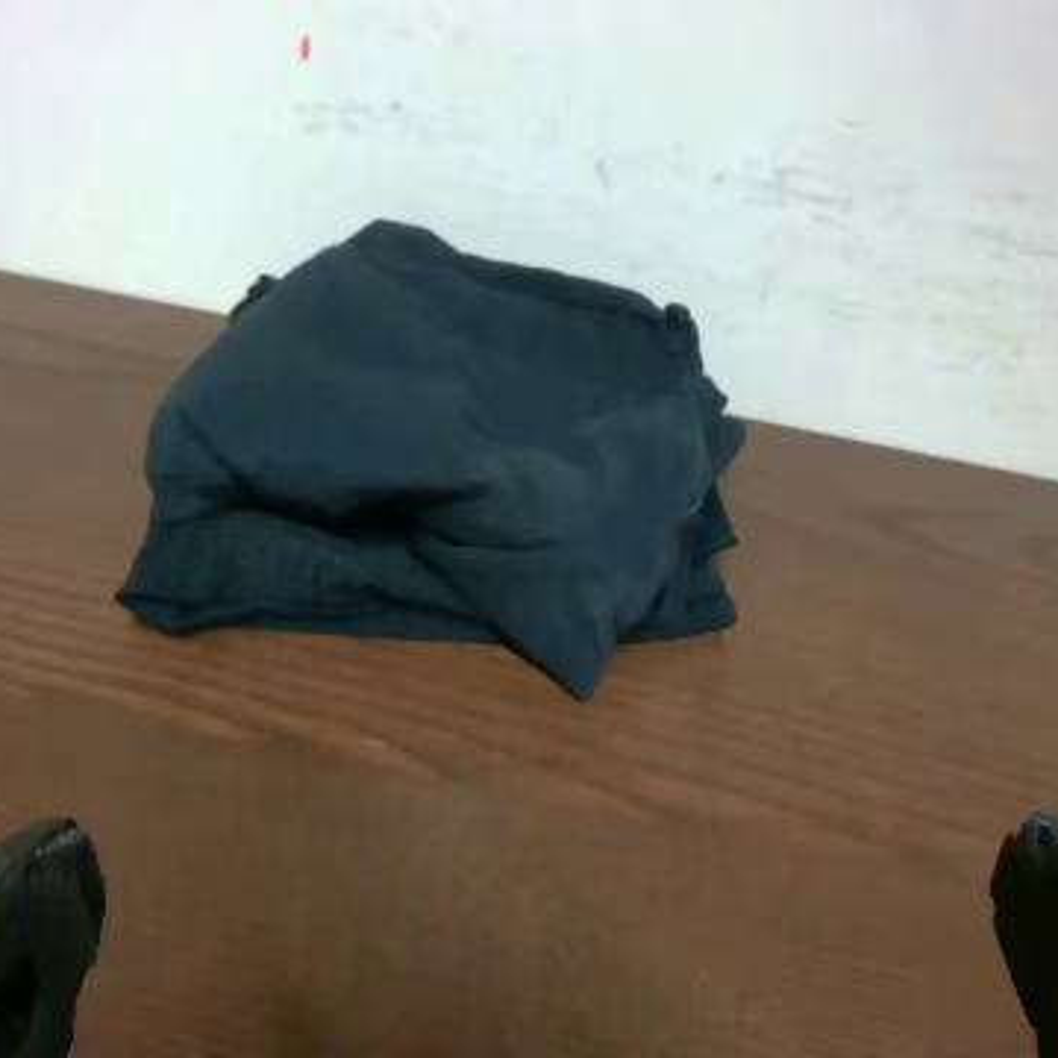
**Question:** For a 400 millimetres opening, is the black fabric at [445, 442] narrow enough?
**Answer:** Yes.

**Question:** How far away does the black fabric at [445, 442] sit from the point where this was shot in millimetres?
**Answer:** About 346 millimetres.

